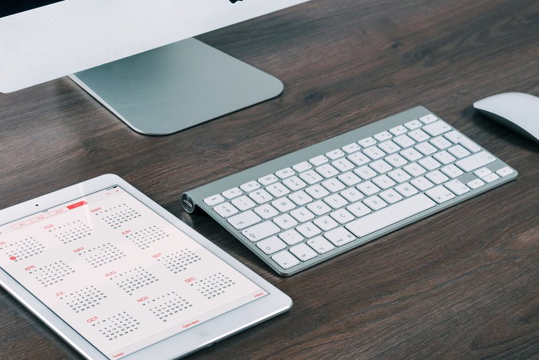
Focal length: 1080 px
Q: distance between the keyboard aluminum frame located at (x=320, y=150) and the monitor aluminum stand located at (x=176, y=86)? Around 19.3 cm, point to point.
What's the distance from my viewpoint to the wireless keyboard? Around 97.9 cm.
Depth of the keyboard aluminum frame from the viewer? Roughly 103.6 cm from the viewpoint.
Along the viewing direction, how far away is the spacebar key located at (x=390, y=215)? Roughly 95.4 cm.
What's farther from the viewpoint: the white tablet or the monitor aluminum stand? The more distant is the monitor aluminum stand.
